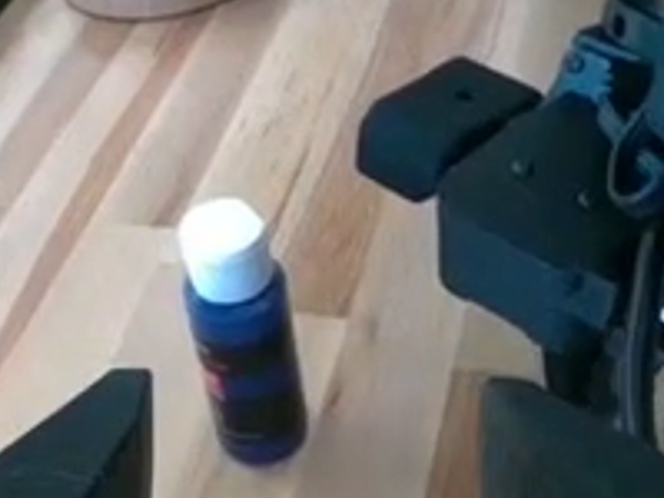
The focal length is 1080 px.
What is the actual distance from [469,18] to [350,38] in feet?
0.216

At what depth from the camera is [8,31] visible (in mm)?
642

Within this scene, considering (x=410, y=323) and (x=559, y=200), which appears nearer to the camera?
(x=559, y=200)

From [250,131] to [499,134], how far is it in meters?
0.213

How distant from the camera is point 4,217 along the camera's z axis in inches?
19.83

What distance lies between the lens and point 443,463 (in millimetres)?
376

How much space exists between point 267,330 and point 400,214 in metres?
0.153

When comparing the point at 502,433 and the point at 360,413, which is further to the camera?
the point at 360,413

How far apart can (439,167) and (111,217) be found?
8.09 inches

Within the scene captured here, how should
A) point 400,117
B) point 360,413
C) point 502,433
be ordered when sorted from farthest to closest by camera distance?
point 360,413 > point 400,117 > point 502,433

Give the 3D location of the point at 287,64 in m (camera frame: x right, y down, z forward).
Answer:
(-0.026, -0.100, 0.584)

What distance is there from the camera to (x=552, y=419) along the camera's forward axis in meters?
0.096

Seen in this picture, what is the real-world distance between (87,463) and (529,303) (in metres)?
0.216

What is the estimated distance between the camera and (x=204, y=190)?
0.505m

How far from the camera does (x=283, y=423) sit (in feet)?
1.214

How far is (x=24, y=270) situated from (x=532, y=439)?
16.18 inches

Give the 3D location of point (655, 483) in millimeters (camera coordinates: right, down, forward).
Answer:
(24, 17, 83)

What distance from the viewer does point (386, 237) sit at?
46.8cm

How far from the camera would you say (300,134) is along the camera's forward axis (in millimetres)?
533

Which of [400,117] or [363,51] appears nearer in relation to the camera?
[400,117]

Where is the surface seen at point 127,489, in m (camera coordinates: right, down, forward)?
(-0.017, 0.020, 0.088)

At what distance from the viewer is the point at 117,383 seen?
10.2 cm

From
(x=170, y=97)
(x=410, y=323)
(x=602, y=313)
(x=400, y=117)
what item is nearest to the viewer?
(x=602, y=313)
